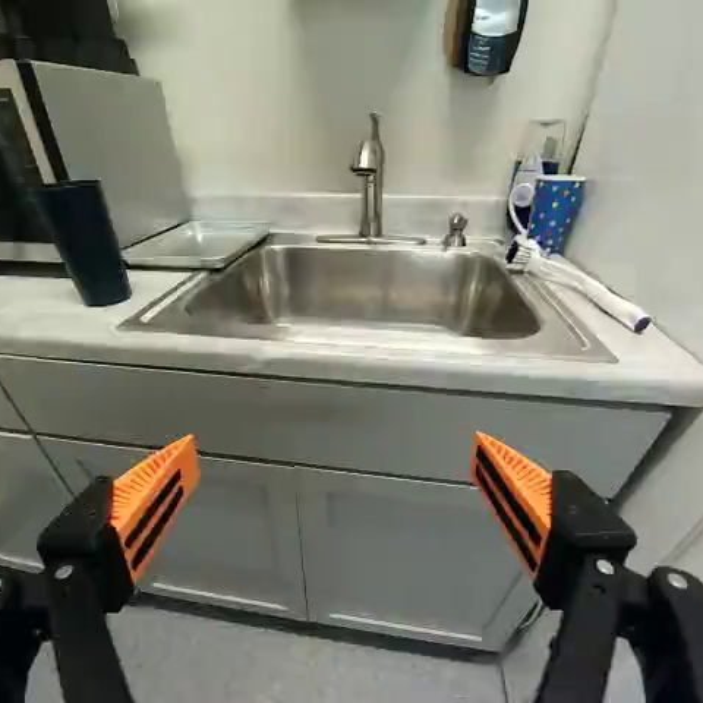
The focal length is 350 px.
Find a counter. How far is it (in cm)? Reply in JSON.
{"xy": [12, 327], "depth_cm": 49.4}
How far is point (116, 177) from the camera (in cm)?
66.2
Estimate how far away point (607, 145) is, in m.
0.615
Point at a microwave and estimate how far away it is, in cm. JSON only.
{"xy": [106, 139], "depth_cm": 62.7}
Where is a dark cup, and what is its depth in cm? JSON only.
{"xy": [87, 246], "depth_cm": 49.2}
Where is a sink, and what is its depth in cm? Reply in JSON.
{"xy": [355, 300], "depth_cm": 86.2}
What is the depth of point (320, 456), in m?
0.518
